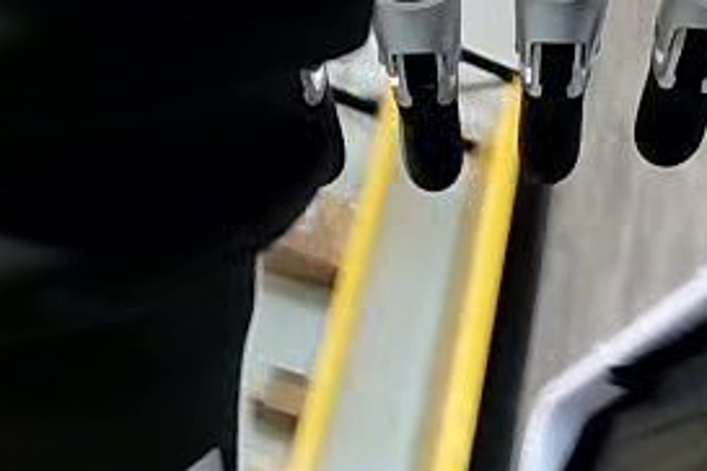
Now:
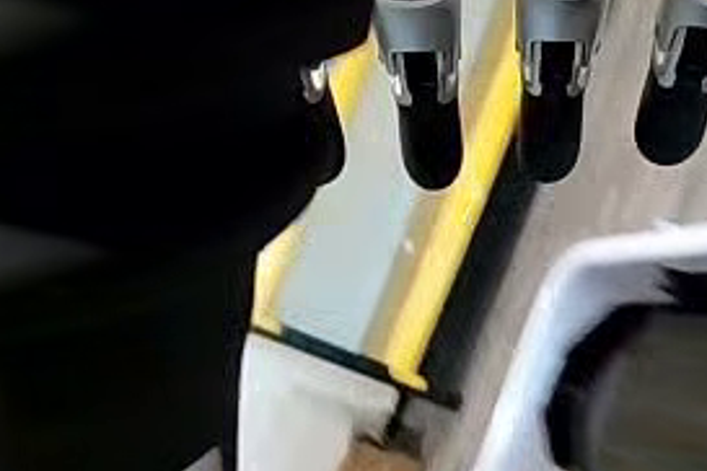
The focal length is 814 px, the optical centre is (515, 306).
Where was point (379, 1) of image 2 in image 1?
on the gripper
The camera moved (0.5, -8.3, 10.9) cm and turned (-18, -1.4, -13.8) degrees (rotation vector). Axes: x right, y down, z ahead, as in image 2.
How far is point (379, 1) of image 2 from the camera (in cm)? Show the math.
In image 1: it moves with the camera, so can't triangulate
Depth by eye ~ 14.2 cm
